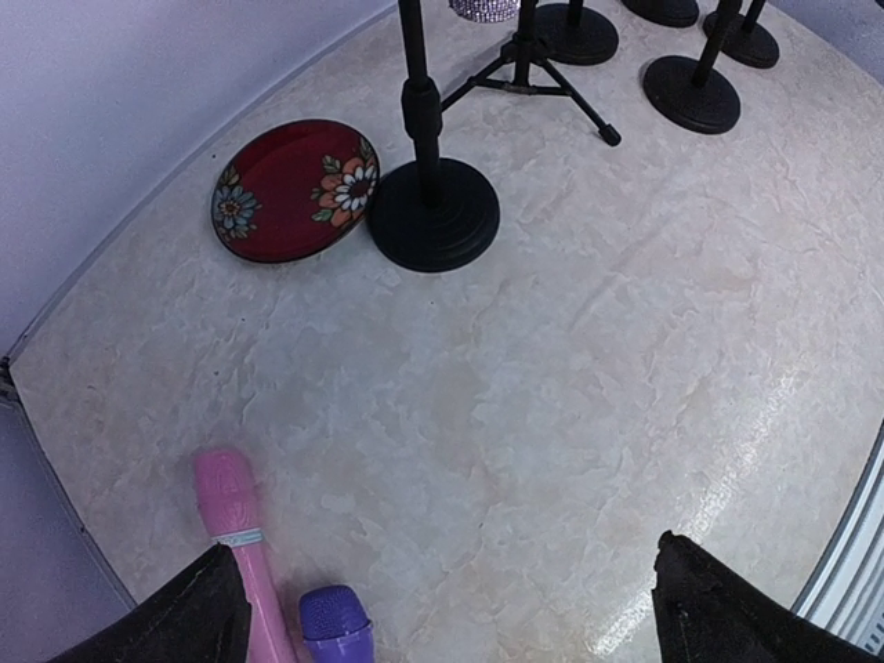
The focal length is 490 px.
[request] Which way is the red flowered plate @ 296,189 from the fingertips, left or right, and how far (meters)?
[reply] Looks like 0.133 meters to the left.
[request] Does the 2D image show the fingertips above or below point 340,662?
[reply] In the 2D image, the fingertips are above point 340,662.
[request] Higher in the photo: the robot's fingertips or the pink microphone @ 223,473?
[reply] In the photo, the pink microphone @ 223,473 appears higher than the robot's fingertips.
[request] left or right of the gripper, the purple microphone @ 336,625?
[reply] I'm going with left.
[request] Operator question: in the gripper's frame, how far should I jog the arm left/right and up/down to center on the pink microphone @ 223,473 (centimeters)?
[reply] It's 15.3 centimeters to the left and 13.5 centimeters down.
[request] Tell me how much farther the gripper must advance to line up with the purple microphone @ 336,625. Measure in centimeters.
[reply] Approximately 9.5 centimeters.
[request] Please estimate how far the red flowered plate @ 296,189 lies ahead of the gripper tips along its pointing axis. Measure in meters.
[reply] About 0.372 meters.
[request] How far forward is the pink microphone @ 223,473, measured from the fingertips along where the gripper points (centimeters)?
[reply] 17.0 centimeters from the fingertips.
